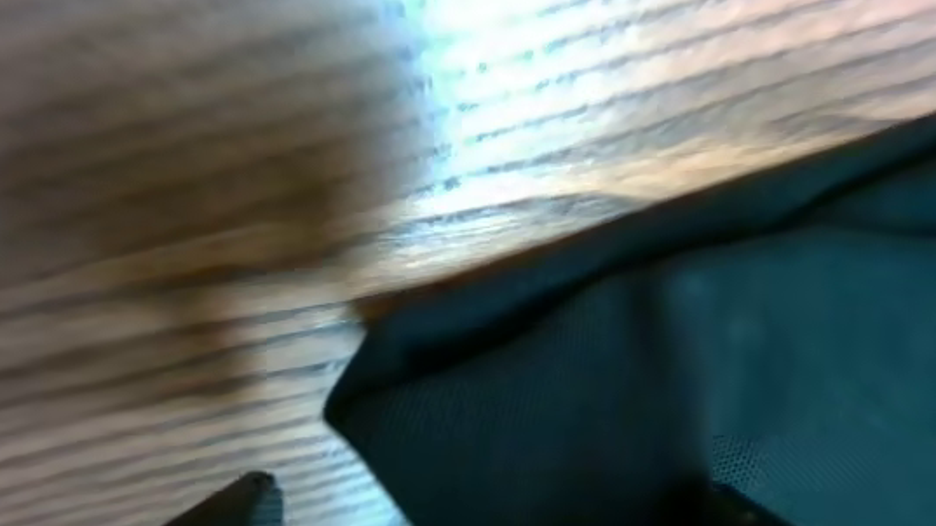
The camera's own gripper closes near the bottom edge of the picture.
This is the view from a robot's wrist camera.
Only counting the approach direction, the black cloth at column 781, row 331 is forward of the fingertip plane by 0.04 m.
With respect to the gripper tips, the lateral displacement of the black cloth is 0.06 m right.
